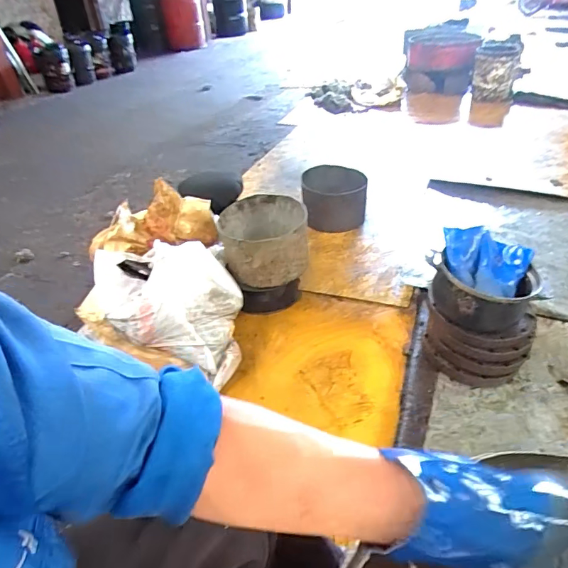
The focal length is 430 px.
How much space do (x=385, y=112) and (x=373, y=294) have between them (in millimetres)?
1577

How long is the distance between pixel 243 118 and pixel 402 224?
1281 mm

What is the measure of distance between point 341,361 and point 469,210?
0.953 meters

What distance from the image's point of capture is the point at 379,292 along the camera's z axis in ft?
4.603

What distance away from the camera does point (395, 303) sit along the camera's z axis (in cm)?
137.4

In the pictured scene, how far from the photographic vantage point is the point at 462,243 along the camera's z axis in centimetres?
105.5

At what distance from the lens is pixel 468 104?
2.556m

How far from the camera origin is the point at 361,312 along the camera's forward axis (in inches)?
53.14

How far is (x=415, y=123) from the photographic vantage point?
247.0cm

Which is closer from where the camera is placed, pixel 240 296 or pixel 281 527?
pixel 281 527

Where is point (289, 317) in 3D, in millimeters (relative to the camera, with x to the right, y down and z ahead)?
(17, 105, 1344)

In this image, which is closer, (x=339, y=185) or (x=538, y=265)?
(x=538, y=265)

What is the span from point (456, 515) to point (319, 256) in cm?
130.5

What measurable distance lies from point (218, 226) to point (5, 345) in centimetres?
111.1

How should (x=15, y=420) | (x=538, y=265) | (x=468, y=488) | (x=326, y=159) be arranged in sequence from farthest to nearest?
(x=326, y=159) > (x=538, y=265) > (x=468, y=488) > (x=15, y=420)

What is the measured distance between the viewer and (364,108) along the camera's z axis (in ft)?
8.430

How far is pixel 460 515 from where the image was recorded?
0.985 feet

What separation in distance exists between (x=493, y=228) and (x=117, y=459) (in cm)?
170.3

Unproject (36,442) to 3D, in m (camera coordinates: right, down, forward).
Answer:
(-0.147, 0.095, 0.258)

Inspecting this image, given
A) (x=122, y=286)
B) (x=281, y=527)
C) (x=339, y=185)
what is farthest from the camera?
(x=339, y=185)

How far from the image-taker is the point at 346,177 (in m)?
1.646

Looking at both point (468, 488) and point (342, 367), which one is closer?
point (468, 488)

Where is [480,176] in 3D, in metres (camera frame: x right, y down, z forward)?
(0.870, -0.477, 1.916)
